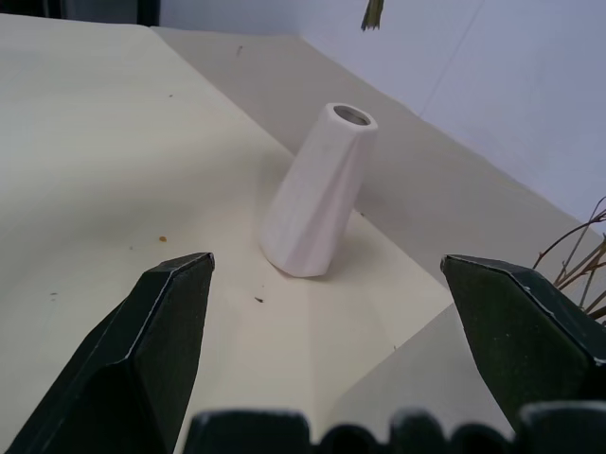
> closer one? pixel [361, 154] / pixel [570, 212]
pixel [361, 154]
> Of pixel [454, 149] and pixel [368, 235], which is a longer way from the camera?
pixel [454, 149]
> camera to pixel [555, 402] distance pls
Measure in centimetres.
6.4
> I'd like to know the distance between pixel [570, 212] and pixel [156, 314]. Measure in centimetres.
72.7
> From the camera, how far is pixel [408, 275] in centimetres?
40.9
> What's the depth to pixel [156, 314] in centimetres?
6.5
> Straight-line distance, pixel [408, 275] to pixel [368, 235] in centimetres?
6.4
